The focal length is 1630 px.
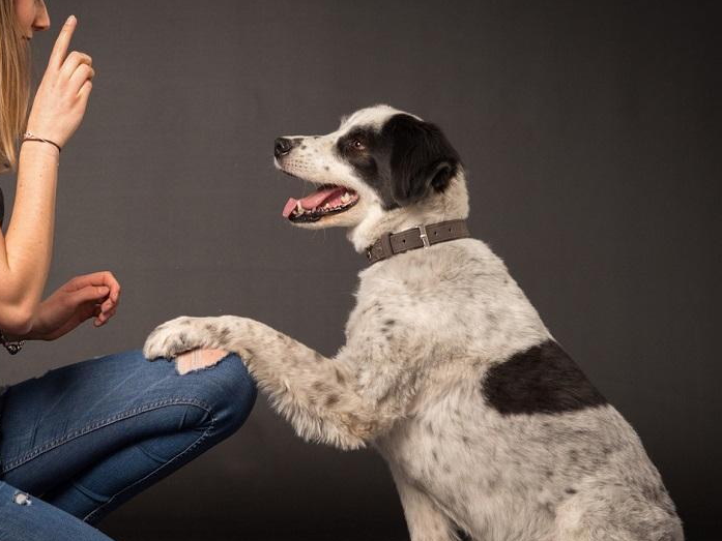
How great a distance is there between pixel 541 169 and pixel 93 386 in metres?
2.74

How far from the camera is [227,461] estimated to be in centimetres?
549

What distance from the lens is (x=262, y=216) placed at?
5.75 metres

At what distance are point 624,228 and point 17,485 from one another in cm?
306

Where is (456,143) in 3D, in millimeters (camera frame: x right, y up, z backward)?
(339, 453, -5813)

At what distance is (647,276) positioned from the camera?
5.90 meters

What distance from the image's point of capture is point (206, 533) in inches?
192

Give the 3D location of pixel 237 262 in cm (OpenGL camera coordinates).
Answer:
(-44, 3, -575)

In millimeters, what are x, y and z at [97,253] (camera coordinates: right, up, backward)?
(-930, 59, -5732)

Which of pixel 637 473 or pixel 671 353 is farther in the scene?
pixel 671 353

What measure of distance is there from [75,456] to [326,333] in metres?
2.30

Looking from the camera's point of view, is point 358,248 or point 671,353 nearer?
point 358,248

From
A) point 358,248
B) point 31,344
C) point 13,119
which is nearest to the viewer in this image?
point 13,119

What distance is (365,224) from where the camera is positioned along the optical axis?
390 centimetres

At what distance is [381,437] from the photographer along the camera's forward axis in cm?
371

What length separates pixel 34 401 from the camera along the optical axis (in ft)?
11.5

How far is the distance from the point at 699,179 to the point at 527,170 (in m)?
0.64

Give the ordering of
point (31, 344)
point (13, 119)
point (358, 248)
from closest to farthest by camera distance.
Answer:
point (13, 119)
point (358, 248)
point (31, 344)

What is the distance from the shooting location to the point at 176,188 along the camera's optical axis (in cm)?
577

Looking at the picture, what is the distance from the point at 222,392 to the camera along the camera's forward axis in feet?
11.4

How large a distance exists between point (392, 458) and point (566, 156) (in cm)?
240

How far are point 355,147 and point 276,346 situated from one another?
0.59 meters

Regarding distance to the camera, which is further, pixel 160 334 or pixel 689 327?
pixel 689 327
